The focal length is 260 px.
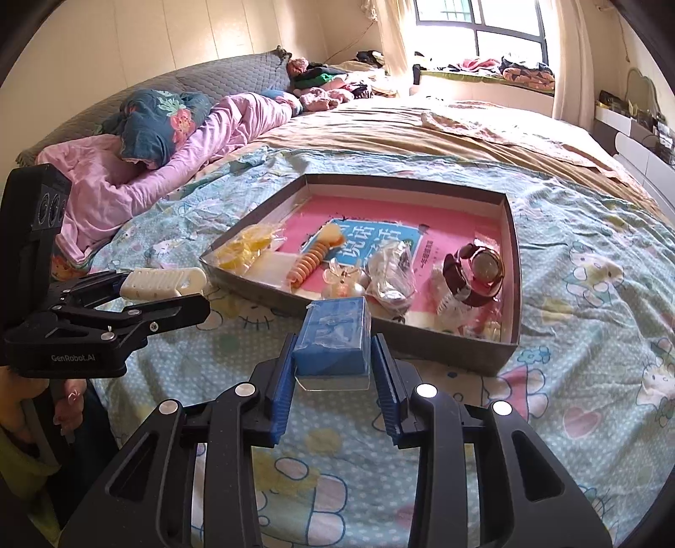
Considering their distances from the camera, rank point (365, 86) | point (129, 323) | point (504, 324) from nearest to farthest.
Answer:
point (129, 323), point (504, 324), point (365, 86)

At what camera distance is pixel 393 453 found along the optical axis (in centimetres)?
12.9

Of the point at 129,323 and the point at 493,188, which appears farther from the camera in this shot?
the point at 493,188

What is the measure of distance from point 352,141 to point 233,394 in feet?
2.338

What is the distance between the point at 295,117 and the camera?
4.266ft

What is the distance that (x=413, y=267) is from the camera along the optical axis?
24.5cm

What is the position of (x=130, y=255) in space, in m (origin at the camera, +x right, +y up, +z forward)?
(-0.397, 0.043, 0.389)

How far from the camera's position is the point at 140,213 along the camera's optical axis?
531 mm

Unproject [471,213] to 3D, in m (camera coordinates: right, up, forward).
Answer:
(0.178, 0.084, 0.296)

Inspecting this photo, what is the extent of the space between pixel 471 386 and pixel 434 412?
119mm

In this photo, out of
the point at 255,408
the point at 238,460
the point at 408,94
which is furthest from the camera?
the point at 408,94

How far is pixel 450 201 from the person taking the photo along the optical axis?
30.5cm

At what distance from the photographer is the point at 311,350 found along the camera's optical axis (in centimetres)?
9.8

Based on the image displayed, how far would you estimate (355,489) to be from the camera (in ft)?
0.372

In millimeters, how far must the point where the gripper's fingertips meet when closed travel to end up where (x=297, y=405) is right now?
68

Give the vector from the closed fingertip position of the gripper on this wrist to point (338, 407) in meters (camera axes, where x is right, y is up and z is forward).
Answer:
(0.002, -0.051, 0.030)

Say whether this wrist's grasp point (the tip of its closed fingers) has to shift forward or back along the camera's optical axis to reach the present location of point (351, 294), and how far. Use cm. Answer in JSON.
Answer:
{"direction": "forward", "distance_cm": 7.3}

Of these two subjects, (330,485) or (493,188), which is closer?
(330,485)

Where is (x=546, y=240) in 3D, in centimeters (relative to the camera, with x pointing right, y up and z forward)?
(25.4, 4.4, 23.2)

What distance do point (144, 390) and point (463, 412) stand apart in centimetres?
24.9

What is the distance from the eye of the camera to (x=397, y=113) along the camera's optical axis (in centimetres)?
93.2

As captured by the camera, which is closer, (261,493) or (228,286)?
(261,493)

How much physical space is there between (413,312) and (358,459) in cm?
12.3

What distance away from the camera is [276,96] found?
3.679 ft

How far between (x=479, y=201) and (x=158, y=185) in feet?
2.461

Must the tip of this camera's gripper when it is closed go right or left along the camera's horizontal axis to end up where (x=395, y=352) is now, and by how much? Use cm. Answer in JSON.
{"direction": "right", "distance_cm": 4.4}

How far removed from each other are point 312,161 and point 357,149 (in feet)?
0.432
